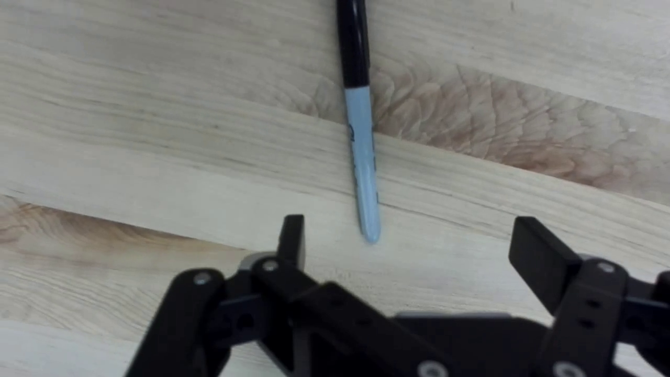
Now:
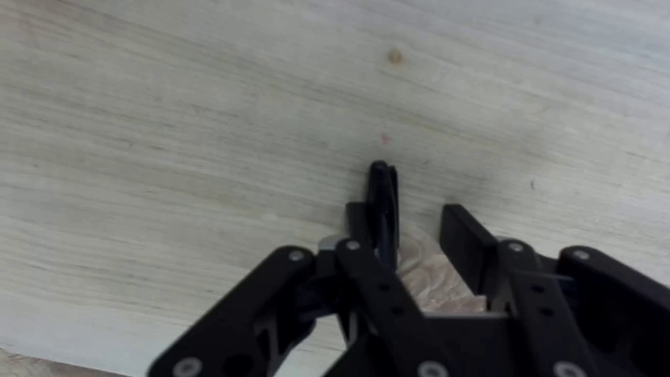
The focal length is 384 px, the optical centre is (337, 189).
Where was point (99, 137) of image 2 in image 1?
out of view
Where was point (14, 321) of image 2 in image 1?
[28, 164]
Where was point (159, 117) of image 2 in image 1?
out of view
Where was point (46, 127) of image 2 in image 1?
out of view
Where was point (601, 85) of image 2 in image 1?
out of view
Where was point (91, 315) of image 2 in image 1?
[103, 156]
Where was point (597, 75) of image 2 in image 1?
out of view
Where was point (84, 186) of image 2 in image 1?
[99, 11]
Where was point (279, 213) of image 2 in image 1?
[282, 39]
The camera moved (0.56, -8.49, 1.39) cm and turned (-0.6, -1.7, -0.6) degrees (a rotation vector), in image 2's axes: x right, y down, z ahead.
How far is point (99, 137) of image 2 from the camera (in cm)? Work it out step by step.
Same point in image 1: out of view, so can't triangulate
Depth ≈ 15.9 cm
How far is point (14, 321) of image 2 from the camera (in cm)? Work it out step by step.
Same point in image 1: (28, 164)
Lens distortion: small
Corrected for the turn = (28, 164) rotated by (0.6, 1.7, 0.6) degrees = (46, 157)
Shift in y = 157 - 321 = -164 px
Pixels from centre = 157 - 189 = -32 px
Depth = (focal length × move down - pixels from centre × move ahead) / shift = (384 × (-8.49) - (-32) × 1.39) / (-164) = (-3260.16 - (-44.48)) / (-164) = -3215.68 / (-164) = 19.6 cm
